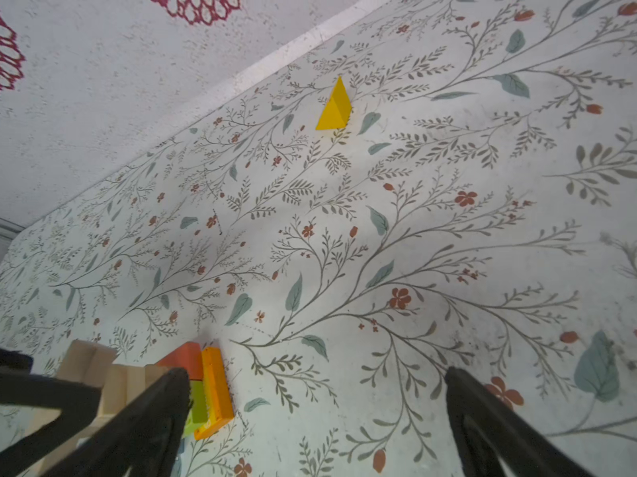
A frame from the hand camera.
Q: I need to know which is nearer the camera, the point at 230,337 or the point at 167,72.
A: The point at 230,337
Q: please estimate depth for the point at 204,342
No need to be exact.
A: 261 mm
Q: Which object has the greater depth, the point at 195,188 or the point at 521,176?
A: The point at 195,188
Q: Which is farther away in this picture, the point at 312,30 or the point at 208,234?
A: The point at 312,30
